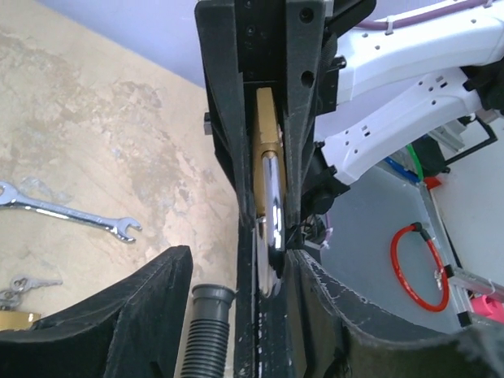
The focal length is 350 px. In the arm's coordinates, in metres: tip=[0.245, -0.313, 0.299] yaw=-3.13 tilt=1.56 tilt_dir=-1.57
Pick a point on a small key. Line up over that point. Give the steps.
Small key: at (23, 282)
Where the gripper would land: below the image
Gap right in the image: about -0.095 m
Gap up in the image: about 0.087 m
Image right, in the arm's axes = (cos(yaw), sin(yaw)) = (cos(-3.13), sin(-3.13)) = (-1.000, -0.012)
Image up, in the arm's axes = (-sin(yaw), cos(yaw)) = (0.012, -1.000)
Move = gap right * image right + gap up * image up = -0.095 * (-1.000, -0.012) + 0.087 * (0.012, -1.000) = (0.096, -0.086) m
Goal = tip + move = (0.245, -0.313) + (0.096, -0.086) = (0.341, -0.399) m
Length of the move = sqrt(0.096^2 + (-0.086)^2) = 0.129 m
Lined up before moving (within 0.02 m)? 0.129 >= 0.02, so no
